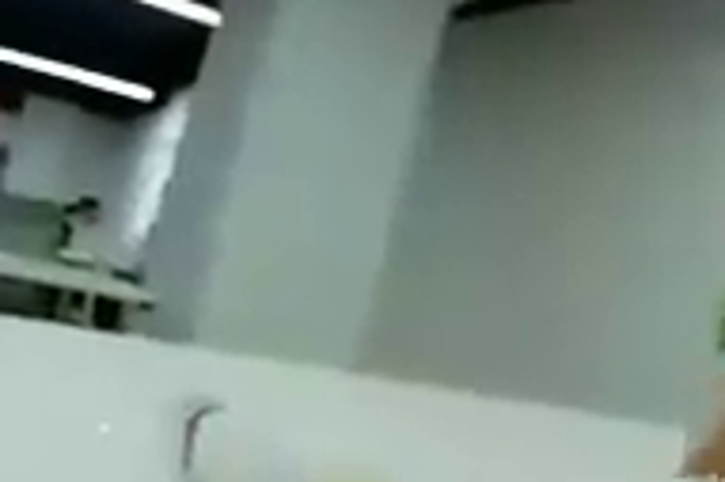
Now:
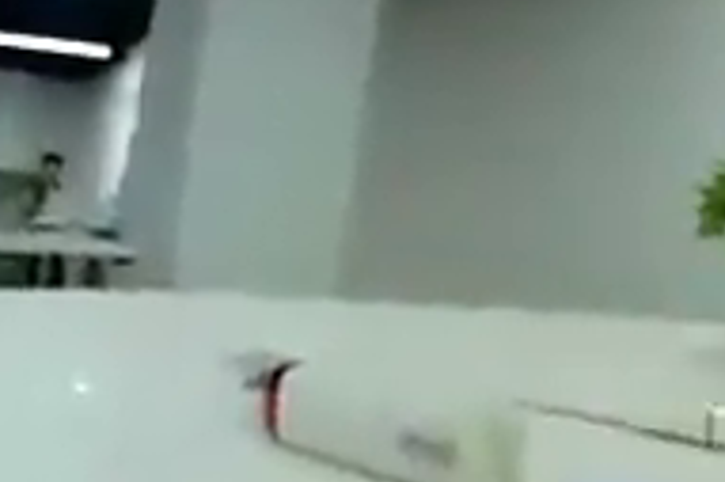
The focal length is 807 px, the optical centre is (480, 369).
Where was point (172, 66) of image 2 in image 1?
[216, 119]
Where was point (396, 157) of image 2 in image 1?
[424, 237]
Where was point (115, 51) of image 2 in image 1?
[159, 95]
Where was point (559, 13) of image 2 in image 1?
[599, 111]
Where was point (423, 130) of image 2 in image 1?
[453, 214]
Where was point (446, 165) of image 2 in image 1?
[471, 250]
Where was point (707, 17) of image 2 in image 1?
out of view
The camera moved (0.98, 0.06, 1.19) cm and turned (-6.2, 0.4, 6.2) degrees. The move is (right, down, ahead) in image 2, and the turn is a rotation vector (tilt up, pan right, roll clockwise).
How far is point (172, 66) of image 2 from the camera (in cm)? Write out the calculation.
In image 1: (216, 119)
Lens distortion: too large to triangulate
Estimated depth ≈ 250.7 cm
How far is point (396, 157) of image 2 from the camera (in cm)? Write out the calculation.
In image 1: (424, 237)
Lens distortion: small
Without the rotation = (424, 237) rotated by (6.2, -0.4, -6.2) degrees = (398, 153)
Shift in y = 153 - 157 = -4 px, too small to triangulate
Estimated depth ≈ 372.2 cm
